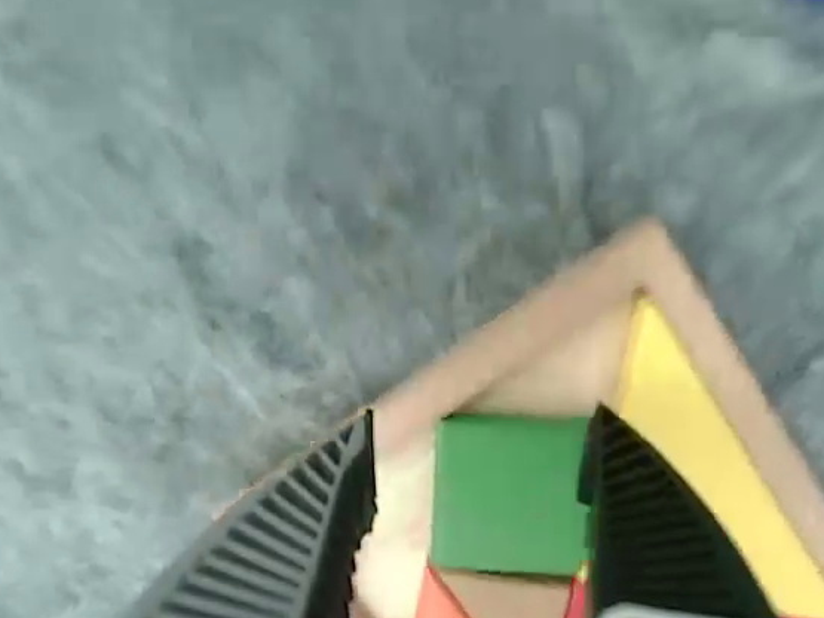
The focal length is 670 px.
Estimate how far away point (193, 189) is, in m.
0.149
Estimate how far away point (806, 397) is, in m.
0.161
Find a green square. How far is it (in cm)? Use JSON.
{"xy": [507, 510], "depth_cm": 15.5}
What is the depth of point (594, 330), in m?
0.154
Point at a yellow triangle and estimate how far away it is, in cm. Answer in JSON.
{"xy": [665, 401], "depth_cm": 15.2}
